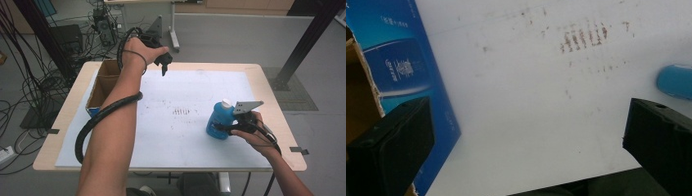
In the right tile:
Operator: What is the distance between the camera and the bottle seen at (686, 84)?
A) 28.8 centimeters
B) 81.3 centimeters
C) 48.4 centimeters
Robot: A
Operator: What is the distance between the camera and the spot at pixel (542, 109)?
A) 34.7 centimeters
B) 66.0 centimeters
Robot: A
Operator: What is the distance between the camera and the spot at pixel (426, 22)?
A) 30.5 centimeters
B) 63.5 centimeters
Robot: A
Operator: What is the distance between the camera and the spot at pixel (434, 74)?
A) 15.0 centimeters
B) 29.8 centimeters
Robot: B
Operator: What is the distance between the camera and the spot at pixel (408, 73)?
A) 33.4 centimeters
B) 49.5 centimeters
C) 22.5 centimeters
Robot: C
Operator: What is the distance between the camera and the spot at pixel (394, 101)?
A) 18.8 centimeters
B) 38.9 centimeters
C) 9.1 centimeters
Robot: A
